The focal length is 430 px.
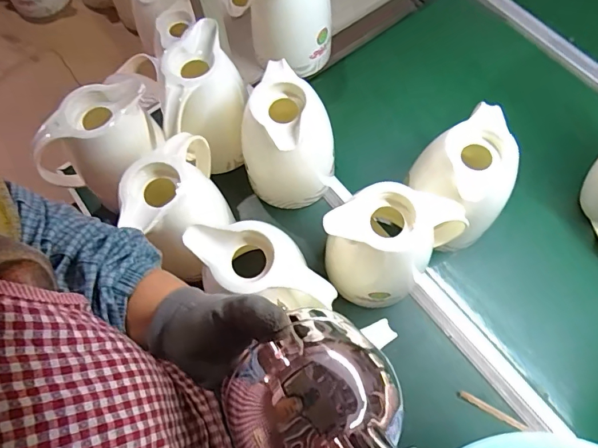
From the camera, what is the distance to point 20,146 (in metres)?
1.188

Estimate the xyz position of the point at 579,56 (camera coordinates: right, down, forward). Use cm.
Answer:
(54.4, -32.6, 84.3)

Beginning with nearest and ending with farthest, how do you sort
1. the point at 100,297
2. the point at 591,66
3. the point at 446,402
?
the point at 100,297, the point at 446,402, the point at 591,66

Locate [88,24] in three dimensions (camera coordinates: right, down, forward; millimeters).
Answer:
(-574, -546, 1185)

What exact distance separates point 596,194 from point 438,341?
33.7 centimetres

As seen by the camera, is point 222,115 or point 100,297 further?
point 222,115

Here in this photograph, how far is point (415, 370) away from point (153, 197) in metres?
0.440

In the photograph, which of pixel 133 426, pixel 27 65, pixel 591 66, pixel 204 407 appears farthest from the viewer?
pixel 27 65

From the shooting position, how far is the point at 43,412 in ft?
0.756

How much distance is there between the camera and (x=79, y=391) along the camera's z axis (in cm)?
25.4

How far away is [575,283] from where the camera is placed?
70.6 centimetres

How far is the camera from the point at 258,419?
298 mm

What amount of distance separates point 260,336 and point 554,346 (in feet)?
1.850

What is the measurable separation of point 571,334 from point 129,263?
664 millimetres

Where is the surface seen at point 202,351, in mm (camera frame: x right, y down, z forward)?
(-79, 104, 355)

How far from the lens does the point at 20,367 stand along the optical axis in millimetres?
233

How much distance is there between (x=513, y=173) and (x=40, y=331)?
0.545m

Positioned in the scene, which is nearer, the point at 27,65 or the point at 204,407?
the point at 204,407

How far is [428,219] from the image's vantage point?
0.514 m

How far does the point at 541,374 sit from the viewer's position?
0.653 metres

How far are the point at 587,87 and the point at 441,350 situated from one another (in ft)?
1.880

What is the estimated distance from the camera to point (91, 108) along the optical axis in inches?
23.63
